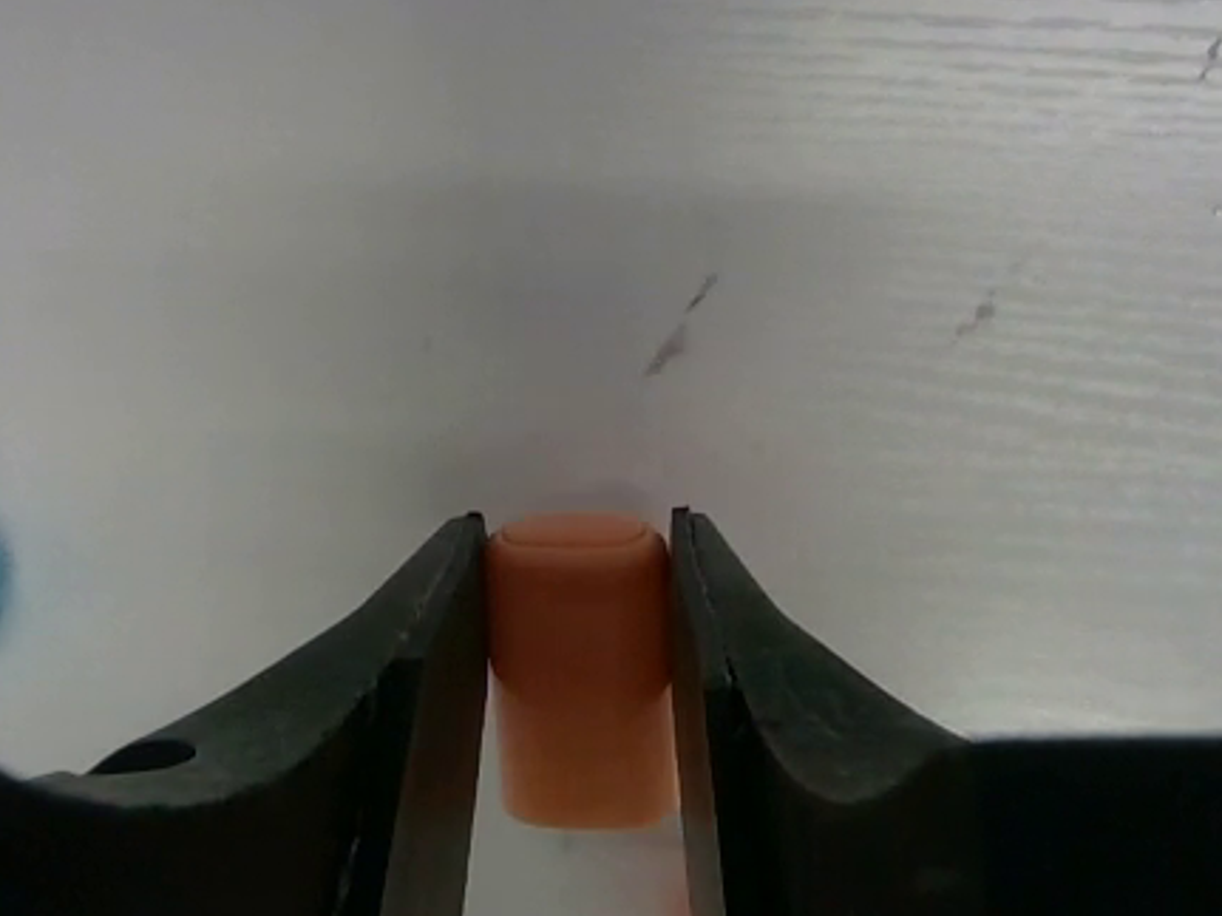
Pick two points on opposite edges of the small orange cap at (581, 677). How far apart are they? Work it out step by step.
Real span ≈ 4.1 cm
Endpoints: (575, 514), (587, 825)
Apparent span = √((587 - 575)² + (825 - 514)²) = 311 px
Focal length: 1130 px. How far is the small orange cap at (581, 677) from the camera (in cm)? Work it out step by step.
Distance from the camera = focal length × real span / apparent span = 1130 × 4.1 / 311 = 14.9 cm
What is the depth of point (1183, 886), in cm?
3.1
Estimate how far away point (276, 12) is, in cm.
16.7
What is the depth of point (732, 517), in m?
0.170
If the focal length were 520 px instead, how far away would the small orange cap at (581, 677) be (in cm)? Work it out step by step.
Distance from the camera = focal length × real span / apparent span = 520 × 4.1 / 311 = 6.9 cm
